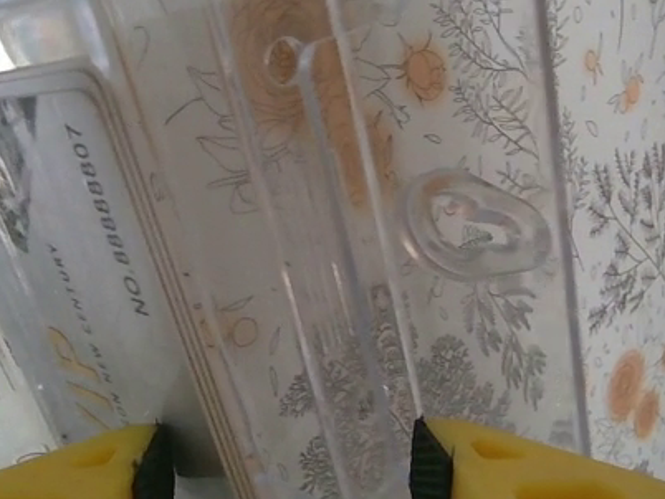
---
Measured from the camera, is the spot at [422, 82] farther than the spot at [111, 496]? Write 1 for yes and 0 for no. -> 1
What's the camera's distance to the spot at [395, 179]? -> About 0.210 m.
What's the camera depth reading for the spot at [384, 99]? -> About 0.199 m.
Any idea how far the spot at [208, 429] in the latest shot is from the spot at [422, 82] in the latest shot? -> About 0.151 m.
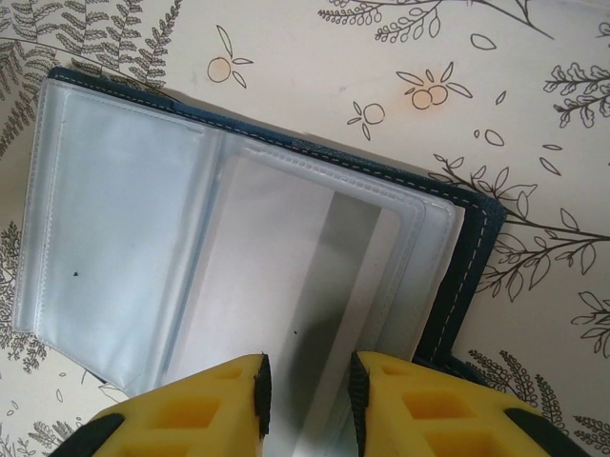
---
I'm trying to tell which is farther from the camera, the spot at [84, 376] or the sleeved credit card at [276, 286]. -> The spot at [84, 376].
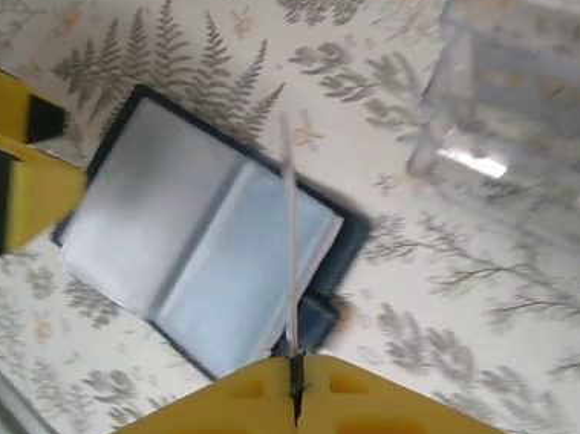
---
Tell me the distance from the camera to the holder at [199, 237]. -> About 0.298 m.
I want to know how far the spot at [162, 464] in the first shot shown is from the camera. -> About 0.087 m.
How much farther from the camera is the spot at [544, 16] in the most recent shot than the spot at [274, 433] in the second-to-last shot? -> 0.156 m.
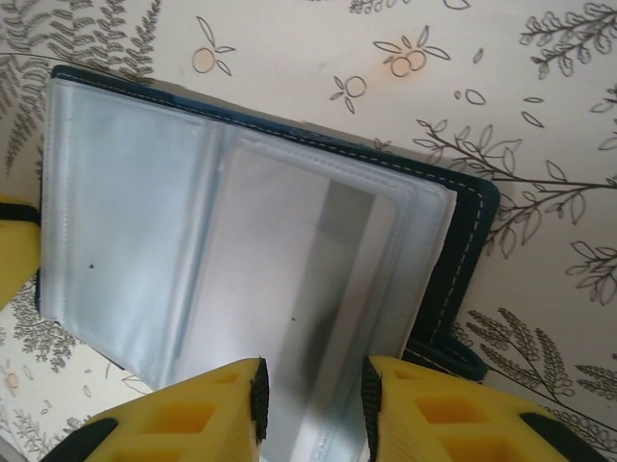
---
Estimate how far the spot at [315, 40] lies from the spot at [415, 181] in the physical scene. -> About 0.050 m.
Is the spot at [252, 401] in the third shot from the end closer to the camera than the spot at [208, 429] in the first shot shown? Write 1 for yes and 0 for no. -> 1
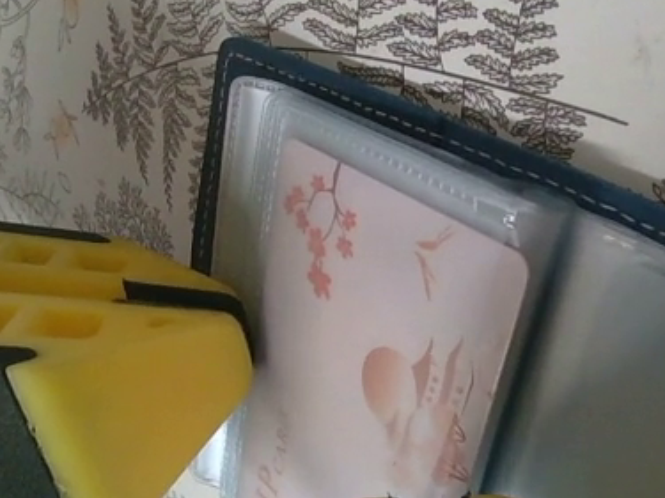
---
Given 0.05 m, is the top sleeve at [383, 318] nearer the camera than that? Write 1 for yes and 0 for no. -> 0
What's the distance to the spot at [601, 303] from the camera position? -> About 0.086 m.
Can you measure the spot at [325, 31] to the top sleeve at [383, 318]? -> About 0.056 m.
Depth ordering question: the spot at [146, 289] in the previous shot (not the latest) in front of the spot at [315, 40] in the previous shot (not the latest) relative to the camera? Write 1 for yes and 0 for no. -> 0
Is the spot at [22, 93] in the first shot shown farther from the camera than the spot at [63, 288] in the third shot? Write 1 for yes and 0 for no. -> 0
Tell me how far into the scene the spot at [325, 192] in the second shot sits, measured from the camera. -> About 0.097 m.
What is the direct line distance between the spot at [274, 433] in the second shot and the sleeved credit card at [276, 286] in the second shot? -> About 0.043 m.
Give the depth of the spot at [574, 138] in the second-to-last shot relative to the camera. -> About 0.085 m.
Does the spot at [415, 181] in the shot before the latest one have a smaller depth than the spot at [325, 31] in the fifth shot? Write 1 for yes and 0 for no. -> 1
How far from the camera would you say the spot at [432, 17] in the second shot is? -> About 0.094 m.
